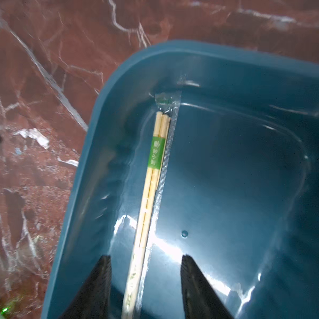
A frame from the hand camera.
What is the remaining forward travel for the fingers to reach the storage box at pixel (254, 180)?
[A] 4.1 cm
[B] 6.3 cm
[B] 6.3 cm
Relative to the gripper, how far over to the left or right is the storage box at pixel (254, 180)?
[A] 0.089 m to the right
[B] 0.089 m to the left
[A] 0.089 m to the right
